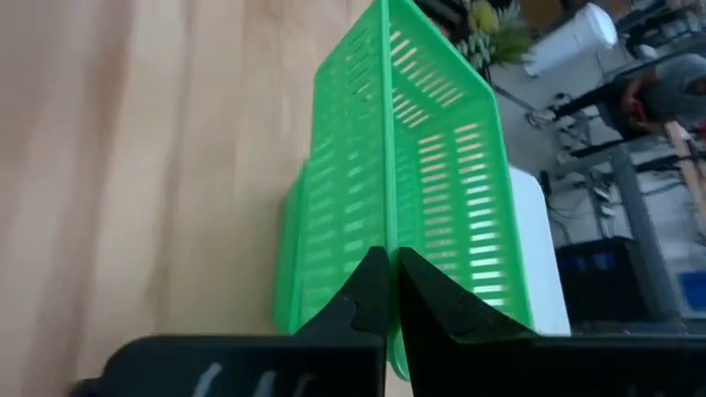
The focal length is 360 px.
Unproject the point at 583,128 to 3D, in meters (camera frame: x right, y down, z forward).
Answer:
(1.821, -0.571, 2.838)

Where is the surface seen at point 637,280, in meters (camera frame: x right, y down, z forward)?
(1.629, 0.465, 2.048)

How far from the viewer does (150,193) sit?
270 millimetres

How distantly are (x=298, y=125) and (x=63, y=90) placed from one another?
0.191 metres

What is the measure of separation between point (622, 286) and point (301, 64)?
2456 millimetres

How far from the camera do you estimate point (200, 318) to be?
26.6cm

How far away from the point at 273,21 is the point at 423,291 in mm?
393

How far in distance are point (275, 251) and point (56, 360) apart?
0.158 meters

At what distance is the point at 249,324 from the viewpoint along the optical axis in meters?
0.287

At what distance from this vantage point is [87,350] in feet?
0.730

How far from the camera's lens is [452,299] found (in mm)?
72

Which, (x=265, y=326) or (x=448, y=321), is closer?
(x=448, y=321)

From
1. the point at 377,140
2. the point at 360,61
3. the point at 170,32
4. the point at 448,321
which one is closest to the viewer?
the point at 448,321

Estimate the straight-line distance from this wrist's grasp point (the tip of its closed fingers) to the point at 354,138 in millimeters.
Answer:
51

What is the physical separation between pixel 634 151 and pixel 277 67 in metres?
2.720

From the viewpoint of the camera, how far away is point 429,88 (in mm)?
210

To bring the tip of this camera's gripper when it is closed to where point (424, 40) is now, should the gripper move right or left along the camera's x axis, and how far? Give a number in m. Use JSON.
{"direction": "right", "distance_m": 0.025}

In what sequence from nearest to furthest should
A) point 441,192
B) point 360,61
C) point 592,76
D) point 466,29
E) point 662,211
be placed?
point 360,61, point 441,192, point 466,29, point 662,211, point 592,76

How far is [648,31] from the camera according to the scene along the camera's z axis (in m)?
3.032

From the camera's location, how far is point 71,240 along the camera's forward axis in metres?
0.233

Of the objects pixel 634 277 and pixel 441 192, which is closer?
pixel 441 192

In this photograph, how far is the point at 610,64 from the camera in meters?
3.399

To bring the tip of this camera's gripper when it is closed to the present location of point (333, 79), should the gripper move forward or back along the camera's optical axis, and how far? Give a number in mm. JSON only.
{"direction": "forward", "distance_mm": 54}

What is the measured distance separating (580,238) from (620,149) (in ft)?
2.254

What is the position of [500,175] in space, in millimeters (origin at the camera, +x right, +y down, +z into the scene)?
(79, -13, 195)

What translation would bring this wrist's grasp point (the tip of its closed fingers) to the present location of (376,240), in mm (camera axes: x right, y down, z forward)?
(-4, -6, 2)

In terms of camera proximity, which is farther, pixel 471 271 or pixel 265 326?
pixel 265 326
